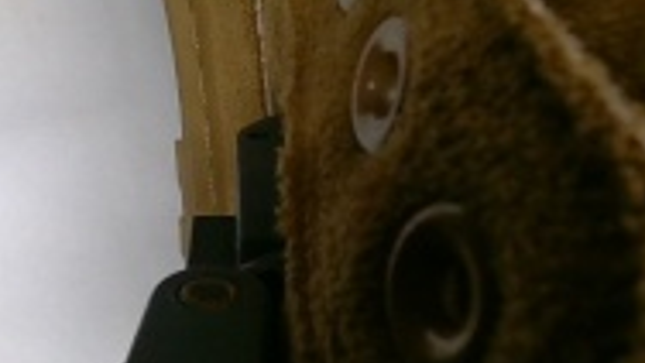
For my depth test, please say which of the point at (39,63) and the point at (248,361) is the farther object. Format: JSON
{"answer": "point at (39,63)"}
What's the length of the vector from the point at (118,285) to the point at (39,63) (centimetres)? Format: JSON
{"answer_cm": 7.4}
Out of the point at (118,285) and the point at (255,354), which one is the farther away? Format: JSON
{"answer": "point at (118,285)"}
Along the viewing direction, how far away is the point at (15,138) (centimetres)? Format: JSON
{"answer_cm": 21.7}
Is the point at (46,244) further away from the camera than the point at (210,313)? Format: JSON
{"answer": true}
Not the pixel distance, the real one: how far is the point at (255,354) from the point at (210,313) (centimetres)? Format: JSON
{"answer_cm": 0.8}
